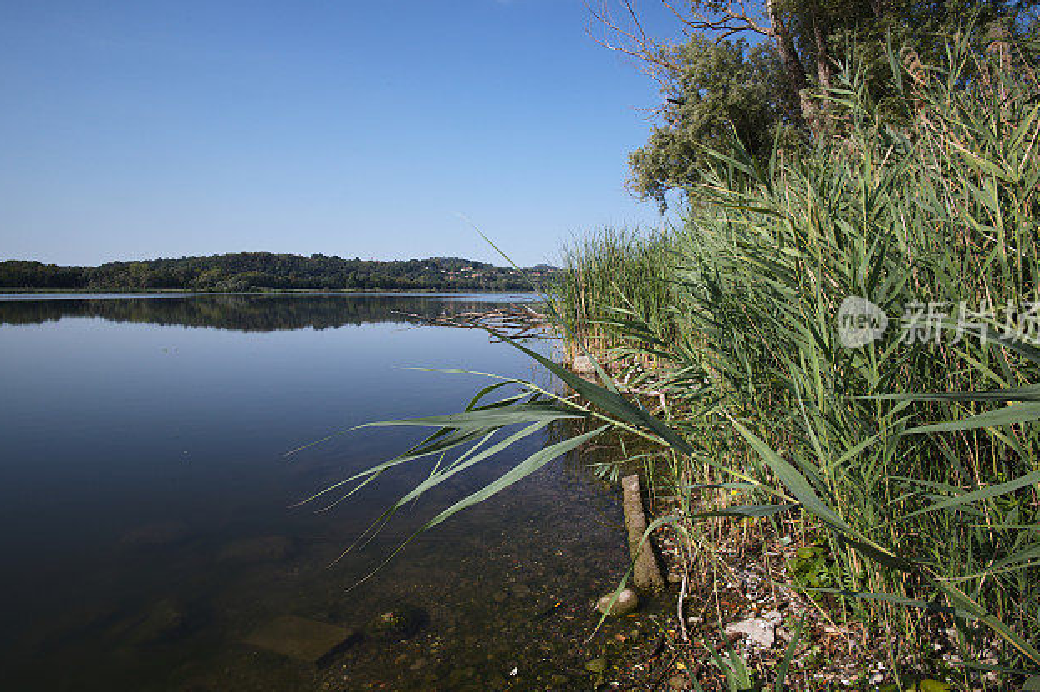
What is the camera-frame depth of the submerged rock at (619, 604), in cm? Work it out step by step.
Opposite edges: (595, 610), (638, 597)
True span across the line of sight: about 22.7 cm
Span in the image = sqrt((638 - 595)^2 + (610 - 597)^2) = 45 px
Focal length: about 540 px
Depth = focal length * true span / span in the image = 540 * 22.7 / 45 = 272.4 cm
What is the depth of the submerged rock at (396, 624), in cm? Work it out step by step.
Opposite edges: (372, 631), (429, 615)
True span across the line of sight: about 30.6 cm
Span in the image = sqrt((429 - 372)^2 + (631 - 615)^2) = 59 px
Depth = focal length * true span / span in the image = 540 * 30.6 / 59 = 280.1 cm
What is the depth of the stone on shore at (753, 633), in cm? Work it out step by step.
Opposite edges: (726, 627), (775, 639)
True span across the line of sight: about 21.6 cm
Span in the image = sqrt((775 - 726)^2 + (639 - 627)^2) = 50 px
Depth = focal length * true span / span in the image = 540 * 21.6 / 50 = 233.3 cm
